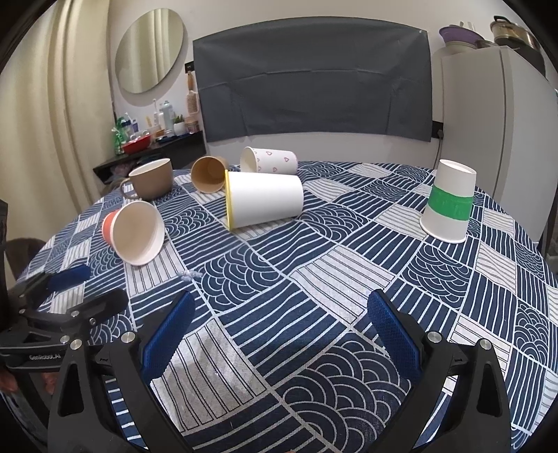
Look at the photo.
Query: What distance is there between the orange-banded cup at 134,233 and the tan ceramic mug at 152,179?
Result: 0.199m
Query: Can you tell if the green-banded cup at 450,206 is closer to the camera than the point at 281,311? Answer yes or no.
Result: no
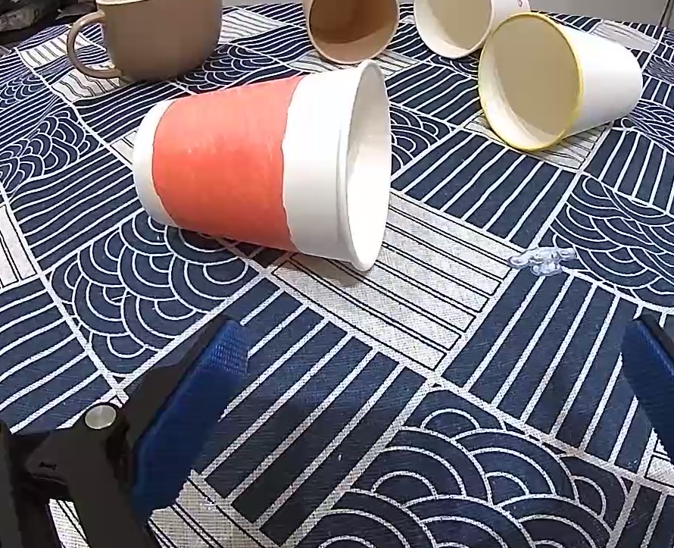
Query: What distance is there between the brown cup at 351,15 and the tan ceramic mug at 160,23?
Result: 0.149m
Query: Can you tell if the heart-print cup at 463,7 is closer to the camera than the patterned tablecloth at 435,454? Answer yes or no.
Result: no
